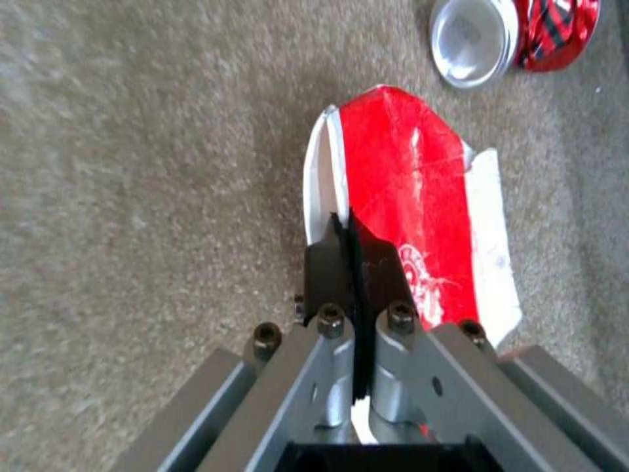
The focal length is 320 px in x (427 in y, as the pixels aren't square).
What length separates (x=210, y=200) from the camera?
16.5 cm

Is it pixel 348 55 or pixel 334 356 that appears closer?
pixel 334 356

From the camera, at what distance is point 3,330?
13.1cm

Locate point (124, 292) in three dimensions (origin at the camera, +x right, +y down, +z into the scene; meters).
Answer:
(-0.088, 0.019, 0.147)

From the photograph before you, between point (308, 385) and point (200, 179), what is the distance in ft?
0.376

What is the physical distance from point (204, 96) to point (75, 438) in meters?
0.132

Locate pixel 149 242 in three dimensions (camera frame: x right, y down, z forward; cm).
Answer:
(-7.9, 0.2, 15.2)

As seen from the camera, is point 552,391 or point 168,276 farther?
point 168,276

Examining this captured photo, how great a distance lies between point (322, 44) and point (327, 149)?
7.9 centimetres

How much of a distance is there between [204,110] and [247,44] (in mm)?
38

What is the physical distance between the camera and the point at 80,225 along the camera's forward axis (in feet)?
0.465

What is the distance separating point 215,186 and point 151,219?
0.108ft

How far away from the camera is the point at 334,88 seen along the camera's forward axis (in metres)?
0.195

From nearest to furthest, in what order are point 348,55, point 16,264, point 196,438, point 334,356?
point 196,438 → point 334,356 → point 16,264 → point 348,55

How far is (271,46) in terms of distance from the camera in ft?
0.594

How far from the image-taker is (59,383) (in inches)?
5.39

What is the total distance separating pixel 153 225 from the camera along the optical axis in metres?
0.153

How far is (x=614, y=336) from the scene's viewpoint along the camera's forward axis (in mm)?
299

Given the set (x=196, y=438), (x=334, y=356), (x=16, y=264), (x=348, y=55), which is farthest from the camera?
(x=348, y=55)

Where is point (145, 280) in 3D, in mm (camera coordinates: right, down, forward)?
(-81, 16, 151)

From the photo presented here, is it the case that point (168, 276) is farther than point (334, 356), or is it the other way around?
point (168, 276)

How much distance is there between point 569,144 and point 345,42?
0.229 meters

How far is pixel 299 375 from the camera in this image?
7.4 centimetres
